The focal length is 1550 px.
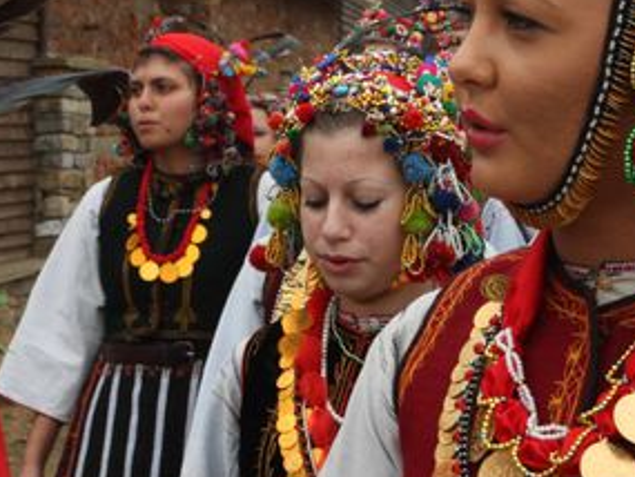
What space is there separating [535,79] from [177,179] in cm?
367

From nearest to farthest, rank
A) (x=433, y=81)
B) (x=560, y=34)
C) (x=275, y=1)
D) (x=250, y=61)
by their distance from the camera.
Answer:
1. (x=560, y=34)
2. (x=433, y=81)
3. (x=250, y=61)
4. (x=275, y=1)

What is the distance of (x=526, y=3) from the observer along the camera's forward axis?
1.84 meters

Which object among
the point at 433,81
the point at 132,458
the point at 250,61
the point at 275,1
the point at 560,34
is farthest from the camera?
the point at 275,1

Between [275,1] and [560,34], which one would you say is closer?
[560,34]

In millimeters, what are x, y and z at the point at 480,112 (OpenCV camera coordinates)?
(198, -154, 1887)

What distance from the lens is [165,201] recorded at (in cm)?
538

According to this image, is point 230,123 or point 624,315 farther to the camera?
point 230,123

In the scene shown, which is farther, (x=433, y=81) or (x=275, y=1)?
(x=275, y=1)

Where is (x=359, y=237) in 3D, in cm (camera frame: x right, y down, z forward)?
(10, 0, 359)

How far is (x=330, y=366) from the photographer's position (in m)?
3.62

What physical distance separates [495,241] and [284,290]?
94 cm

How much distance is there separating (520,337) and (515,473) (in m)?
0.20

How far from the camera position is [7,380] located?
533 centimetres

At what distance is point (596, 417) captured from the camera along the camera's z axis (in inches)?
72.5

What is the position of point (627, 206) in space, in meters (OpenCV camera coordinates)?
(0.39, -0.04, 1.93)

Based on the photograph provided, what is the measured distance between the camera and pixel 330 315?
146 inches

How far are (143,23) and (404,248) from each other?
10984mm

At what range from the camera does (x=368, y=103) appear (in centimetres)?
373

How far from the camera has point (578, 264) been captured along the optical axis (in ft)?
6.54

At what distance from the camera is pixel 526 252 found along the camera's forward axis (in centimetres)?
211

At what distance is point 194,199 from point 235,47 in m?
0.82

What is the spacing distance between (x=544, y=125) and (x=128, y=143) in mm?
3881
